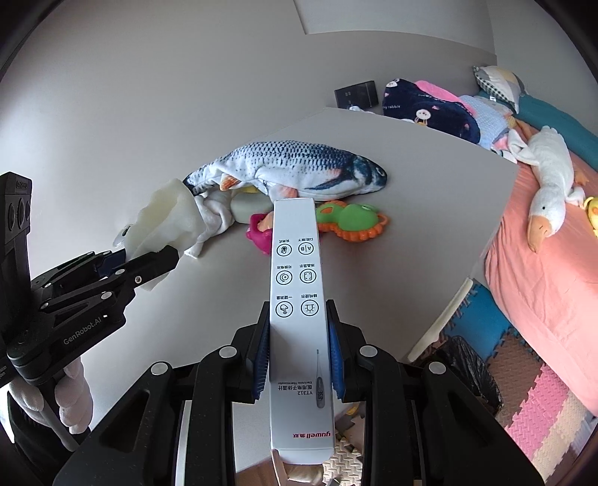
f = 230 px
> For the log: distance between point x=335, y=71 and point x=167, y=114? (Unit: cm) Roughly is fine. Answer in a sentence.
It comes to 44 cm.
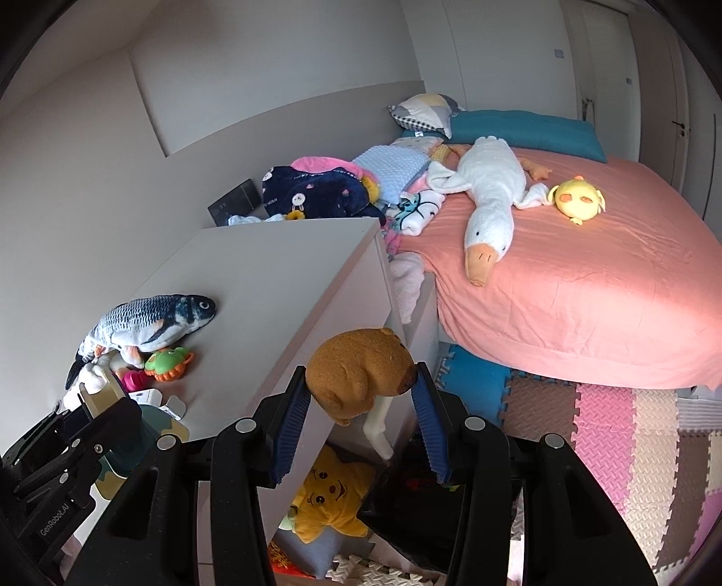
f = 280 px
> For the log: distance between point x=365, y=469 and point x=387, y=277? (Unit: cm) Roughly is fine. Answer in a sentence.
It comes to 66 cm.
